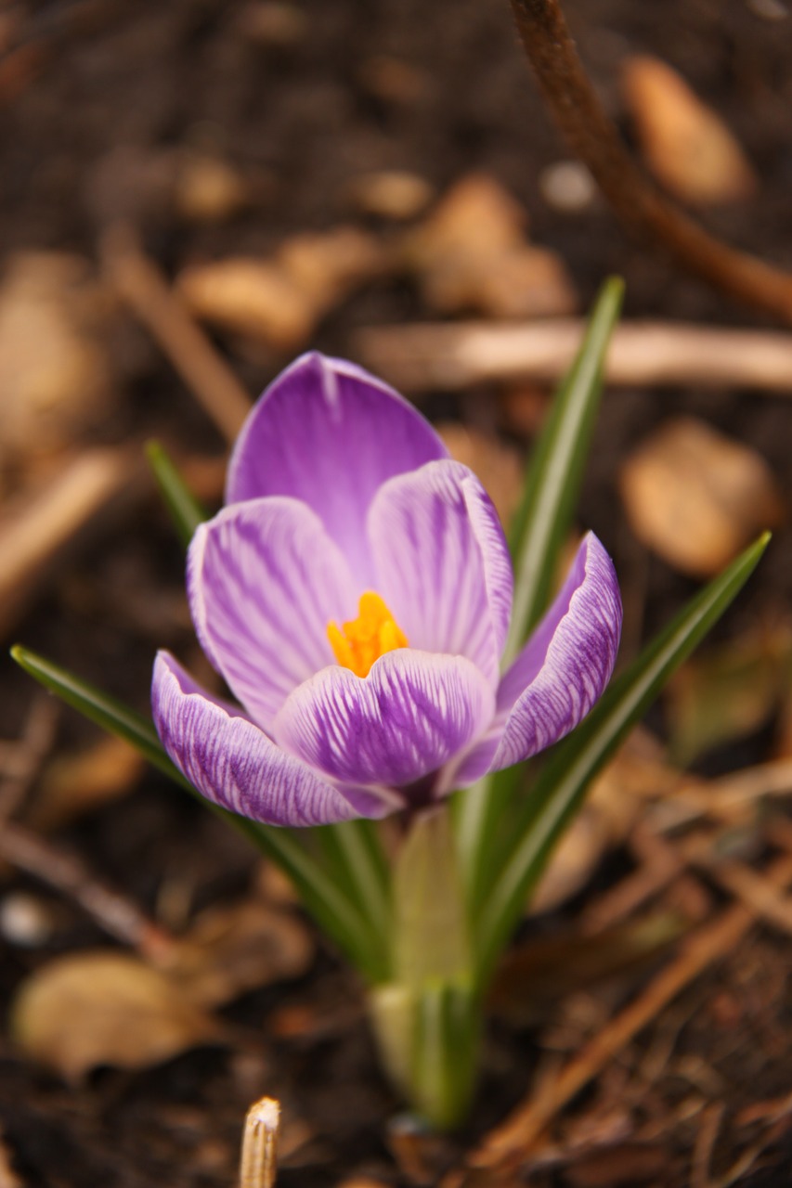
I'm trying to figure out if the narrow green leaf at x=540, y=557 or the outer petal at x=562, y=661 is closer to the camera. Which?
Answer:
The outer petal, by the look of it.
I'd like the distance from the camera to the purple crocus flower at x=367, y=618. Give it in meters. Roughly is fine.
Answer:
Approximately 0.19 m.
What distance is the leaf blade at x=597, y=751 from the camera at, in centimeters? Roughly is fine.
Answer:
Roughly 19 cm.
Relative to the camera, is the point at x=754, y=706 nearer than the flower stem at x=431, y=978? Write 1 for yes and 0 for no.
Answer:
0
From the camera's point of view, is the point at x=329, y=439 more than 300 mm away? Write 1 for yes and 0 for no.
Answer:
0
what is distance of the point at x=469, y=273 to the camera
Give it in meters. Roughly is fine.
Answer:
The point at x=469, y=273 sits about 0.30 m away.
